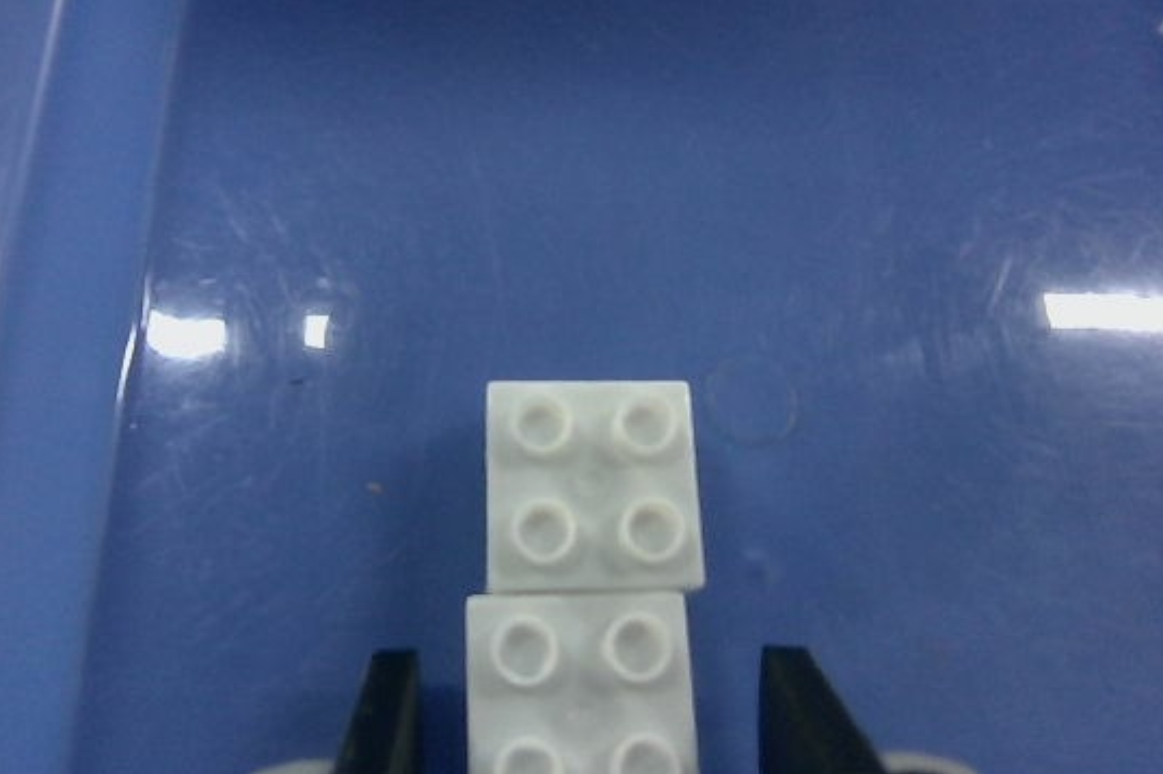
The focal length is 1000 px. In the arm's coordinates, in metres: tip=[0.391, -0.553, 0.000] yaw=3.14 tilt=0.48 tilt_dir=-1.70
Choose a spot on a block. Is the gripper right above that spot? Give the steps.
Block: pixel (580, 677)
Spot straight below the gripper: (590, 710)
Gap right in the picture ≈ -0.004 m
Gap up in the picture ≈ 0.003 m
Picture right, in the arm's axes = (cos(yaw), sin(yaw)) = (cos(3.14), sin(3.14)) = (-1.000, 0.002)
Picture up, in the arm's axes = (-sin(yaw), cos(yaw)) = (-0.002, -1.000)
Move = gap right × picture right + gap up × picture up = -0.004 × (-1.000, 0.002) + 0.003 × (-0.002, -1.000) = (0.004, -0.003) m
Goal = tip + move = (0.391, -0.553) + (0.004, -0.003) = (0.395, -0.556) m
Distance to move = √(0.004² + (-0.003)²) = 0.005 m
Lined up (within 0.02 m)? 0.005 < 0.02, so yes
